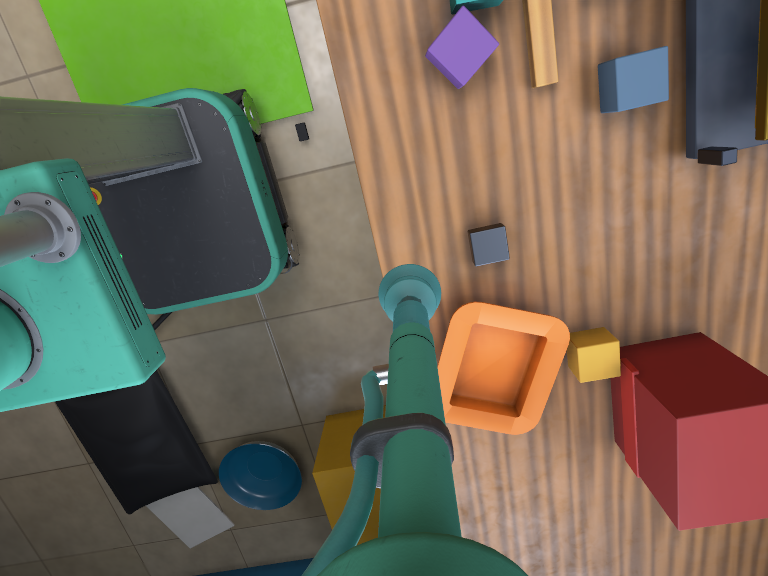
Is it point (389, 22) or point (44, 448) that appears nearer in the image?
point (389, 22)

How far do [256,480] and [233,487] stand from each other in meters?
0.09

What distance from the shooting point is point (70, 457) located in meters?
1.77

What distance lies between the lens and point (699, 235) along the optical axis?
630mm

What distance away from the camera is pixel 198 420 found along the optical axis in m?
1.69

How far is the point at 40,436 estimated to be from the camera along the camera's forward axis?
68.35 inches

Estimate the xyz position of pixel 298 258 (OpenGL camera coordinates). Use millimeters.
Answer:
(-275, 95, -1415)

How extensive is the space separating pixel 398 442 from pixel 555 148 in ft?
1.91

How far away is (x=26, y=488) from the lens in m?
1.83

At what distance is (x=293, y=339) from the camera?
156.8cm

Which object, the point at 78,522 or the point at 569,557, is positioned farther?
the point at 78,522

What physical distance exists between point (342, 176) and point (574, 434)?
38.48 inches

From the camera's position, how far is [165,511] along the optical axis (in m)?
1.84

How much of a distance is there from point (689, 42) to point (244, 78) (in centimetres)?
111.9

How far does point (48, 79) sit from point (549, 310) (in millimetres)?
1539

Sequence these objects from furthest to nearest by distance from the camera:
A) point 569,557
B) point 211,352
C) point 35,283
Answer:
point 211,352, point 569,557, point 35,283

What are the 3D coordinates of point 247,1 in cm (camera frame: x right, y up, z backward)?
(-37.6, 78.9, -121.3)

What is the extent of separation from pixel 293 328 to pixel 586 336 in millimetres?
1090

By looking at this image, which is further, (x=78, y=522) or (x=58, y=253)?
(x=78, y=522)

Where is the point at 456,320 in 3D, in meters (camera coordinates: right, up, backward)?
(0.106, -0.048, -0.644)

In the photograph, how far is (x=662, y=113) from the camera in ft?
1.89

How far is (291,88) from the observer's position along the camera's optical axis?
128.3 centimetres

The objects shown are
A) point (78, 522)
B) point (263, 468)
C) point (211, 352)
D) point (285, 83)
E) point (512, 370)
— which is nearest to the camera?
point (512, 370)
